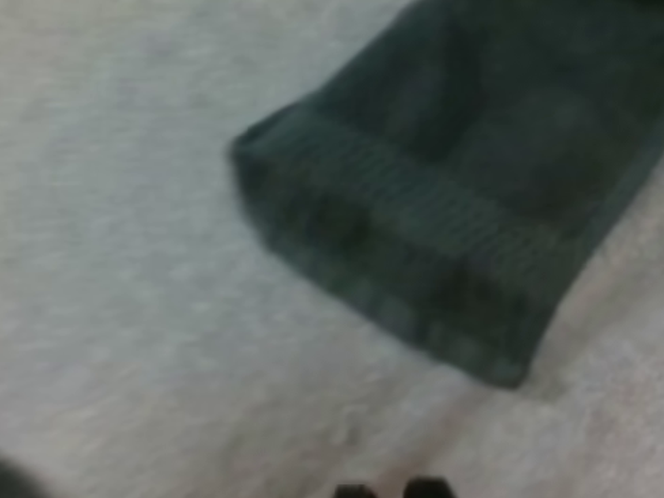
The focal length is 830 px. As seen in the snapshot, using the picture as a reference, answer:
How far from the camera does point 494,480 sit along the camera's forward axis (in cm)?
31.3

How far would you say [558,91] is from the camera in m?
0.34

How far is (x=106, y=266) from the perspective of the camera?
354 mm

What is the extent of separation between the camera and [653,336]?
316 millimetres

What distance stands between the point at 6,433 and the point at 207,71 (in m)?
0.17

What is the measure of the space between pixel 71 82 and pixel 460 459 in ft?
0.77

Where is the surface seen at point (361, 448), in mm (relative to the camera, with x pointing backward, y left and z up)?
(-323, -11, -78)

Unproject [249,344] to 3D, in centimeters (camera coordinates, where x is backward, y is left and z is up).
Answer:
(-33.8, 3.4, -3.9)

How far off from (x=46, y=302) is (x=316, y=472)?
13.5 centimetres

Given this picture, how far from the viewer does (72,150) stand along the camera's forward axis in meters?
0.37

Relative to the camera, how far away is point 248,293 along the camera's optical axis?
13.51 inches

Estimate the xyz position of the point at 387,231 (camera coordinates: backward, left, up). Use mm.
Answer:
(-335, -22, 7)

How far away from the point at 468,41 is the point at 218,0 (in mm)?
112

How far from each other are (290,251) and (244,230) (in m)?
0.02

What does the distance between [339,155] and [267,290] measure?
2.51 inches

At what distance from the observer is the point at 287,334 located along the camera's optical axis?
13.27 inches

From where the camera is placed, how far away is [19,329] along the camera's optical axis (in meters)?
0.35

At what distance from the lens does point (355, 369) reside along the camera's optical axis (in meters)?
0.33
